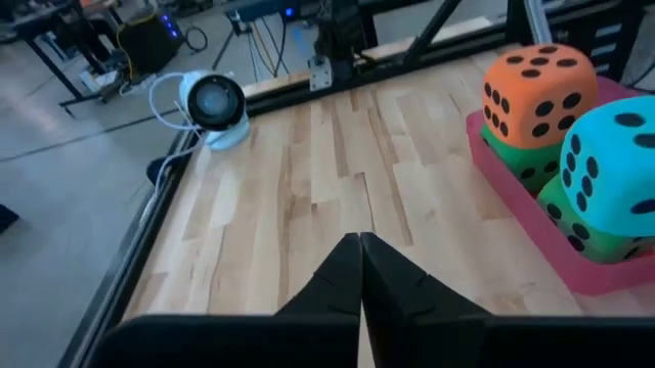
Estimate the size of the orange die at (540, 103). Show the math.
Actual size ≈ 10.6 cm
Edge pixels: (537, 45), (543, 146)
Apparent size = √((543 − 537)² + (146 − 45)²) = 101 px
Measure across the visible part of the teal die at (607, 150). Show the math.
Actual size ≈ 10.1 cm
Edge pixels: (607, 104), (607, 232)
Apparent size = 232 − 104 = 128 px
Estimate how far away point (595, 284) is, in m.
0.298
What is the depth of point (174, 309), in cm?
43.6
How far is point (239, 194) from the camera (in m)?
0.572
